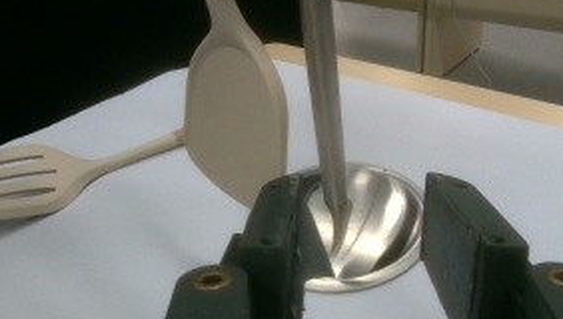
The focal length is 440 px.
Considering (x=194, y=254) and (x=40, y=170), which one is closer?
(x=194, y=254)

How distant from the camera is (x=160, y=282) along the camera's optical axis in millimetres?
312

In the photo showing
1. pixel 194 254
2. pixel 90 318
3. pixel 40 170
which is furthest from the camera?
pixel 40 170

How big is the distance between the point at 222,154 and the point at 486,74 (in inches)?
77.26

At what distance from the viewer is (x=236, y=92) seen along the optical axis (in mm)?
229

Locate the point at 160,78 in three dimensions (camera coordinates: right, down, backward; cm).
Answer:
(-16.1, -10.8, -60.9)

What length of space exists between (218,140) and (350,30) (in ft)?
6.991

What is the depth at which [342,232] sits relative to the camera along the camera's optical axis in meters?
0.320

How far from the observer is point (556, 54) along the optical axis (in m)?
2.002

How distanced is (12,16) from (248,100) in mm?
528

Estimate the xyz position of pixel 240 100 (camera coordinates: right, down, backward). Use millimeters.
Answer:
(-20, -30, -229)

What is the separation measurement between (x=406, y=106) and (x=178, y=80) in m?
0.301

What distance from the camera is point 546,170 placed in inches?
14.14

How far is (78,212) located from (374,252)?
0.840 ft

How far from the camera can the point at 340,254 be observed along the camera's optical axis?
305mm

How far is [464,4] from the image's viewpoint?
1553 millimetres

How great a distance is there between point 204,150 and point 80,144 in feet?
0.930

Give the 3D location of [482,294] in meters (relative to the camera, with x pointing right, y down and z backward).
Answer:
(0.034, 0.023, -0.070)

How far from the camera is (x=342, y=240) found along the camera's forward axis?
315 mm

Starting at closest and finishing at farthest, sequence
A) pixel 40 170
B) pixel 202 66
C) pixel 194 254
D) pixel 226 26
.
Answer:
pixel 226 26 → pixel 202 66 → pixel 194 254 → pixel 40 170

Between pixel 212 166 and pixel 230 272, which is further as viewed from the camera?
pixel 212 166

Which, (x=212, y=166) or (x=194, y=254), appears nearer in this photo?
(x=212, y=166)

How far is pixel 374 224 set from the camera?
32.6cm
